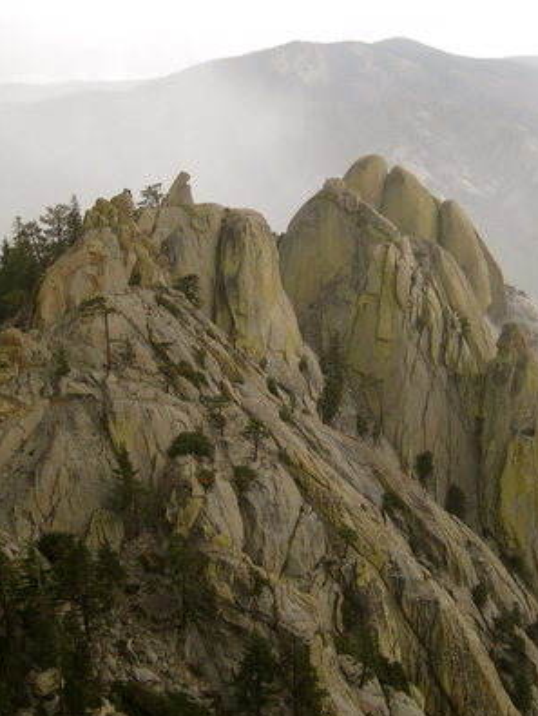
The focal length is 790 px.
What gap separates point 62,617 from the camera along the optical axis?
42.2m

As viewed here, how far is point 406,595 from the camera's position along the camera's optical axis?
61.9 meters

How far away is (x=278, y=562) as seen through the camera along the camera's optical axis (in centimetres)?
5562

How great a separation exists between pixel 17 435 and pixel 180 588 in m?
15.1

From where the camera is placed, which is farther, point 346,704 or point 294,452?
point 294,452

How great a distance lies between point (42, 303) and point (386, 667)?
3851 centimetres

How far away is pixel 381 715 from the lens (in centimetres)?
5012

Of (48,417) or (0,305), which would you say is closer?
(48,417)

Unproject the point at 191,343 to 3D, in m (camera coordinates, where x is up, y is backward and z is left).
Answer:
(1.28, -69.44, 6.81)

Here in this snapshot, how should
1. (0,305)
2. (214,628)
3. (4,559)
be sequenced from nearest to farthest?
(4,559) < (214,628) < (0,305)

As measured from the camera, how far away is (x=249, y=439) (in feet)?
200

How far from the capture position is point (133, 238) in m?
78.1

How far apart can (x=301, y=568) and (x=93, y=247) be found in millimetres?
33176

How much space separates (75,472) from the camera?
52.4 metres

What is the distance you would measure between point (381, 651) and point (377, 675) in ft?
12.3

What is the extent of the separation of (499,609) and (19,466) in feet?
152

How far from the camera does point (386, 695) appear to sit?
52156mm

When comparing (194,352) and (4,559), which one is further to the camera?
(194,352)

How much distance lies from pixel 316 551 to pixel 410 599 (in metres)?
9.56

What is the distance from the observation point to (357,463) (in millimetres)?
76972

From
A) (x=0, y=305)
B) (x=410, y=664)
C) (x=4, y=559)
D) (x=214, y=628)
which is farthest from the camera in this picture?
(x=0, y=305)

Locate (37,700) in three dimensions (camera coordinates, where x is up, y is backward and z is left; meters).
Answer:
(-15.47, -36.73, 10.48)

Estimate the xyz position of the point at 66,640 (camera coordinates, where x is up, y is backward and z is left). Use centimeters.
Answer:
(-1350, -3866, 969)
